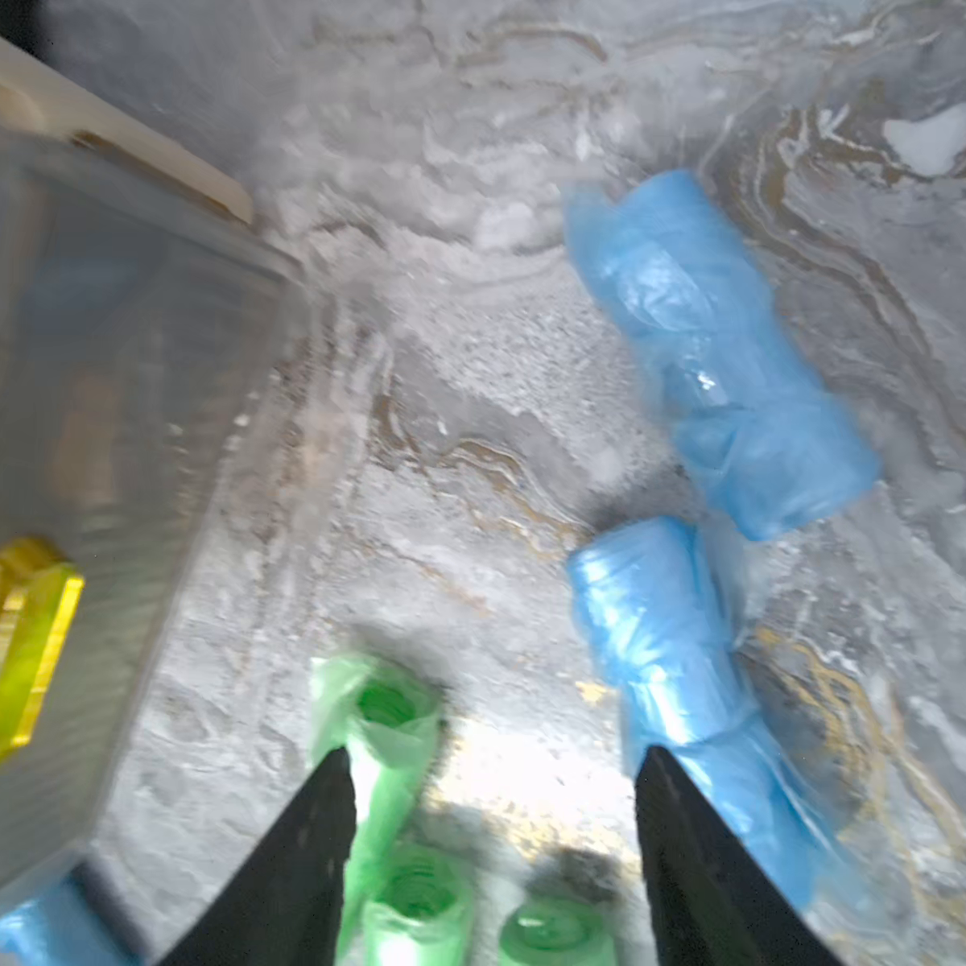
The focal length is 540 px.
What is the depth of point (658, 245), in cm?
14.7
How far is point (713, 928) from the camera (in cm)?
6.5
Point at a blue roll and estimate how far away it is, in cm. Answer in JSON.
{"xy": [778, 460], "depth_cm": 13.9}
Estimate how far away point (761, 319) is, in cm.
14.3
